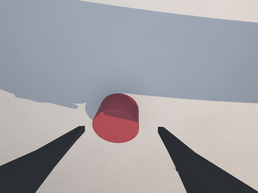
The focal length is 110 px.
**How far off is the cylinder at pixel (x=117, y=119) from whoever took this picture?**
Around 4.7 inches.

**How far off is pixel (x=163, y=49) from whoever took this picture?**
Around 4.4 inches.

**How far off is pixel (x=173, y=48) from whoever took this picture?**
Around 4.4 inches.

**How far off is pixel (x=116, y=138) from whoever took this picture?**
Around 5.3 inches.

**How far off is pixel (x=229, y=83) from whoever took this picture?**
Around 5.0 inches.

**How far off is pixel (x=38, y=49) from whoever took this picture?**
Around 4.7 inches.

**Distance of pixel (x=34, y=77) from the lens?**
The depth is 5.5 inches.

**What's the distance from my viewpoint to pixel (x=252, y=139)?**
Estimated at 6.8 inches.

